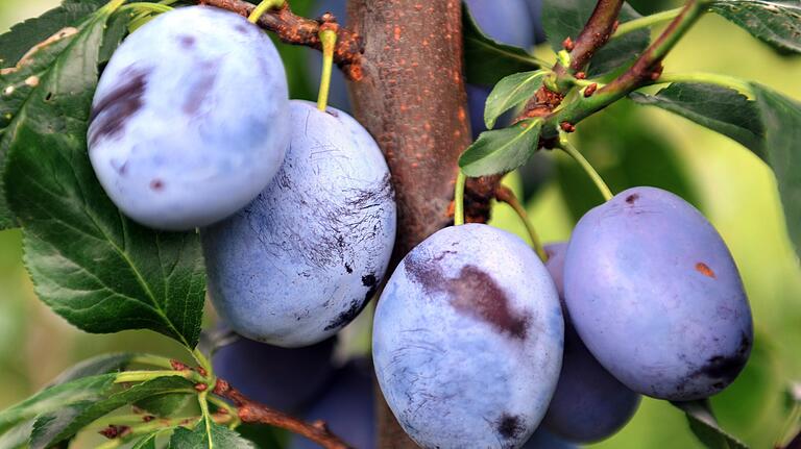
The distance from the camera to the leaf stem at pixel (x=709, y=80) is 0.27 m.
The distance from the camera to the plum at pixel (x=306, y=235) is 0.28 m.
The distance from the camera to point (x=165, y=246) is 0.27 m.
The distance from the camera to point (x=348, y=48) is 0.31 m.
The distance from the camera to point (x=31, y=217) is 0.26 m.
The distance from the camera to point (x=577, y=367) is 0.30 m.
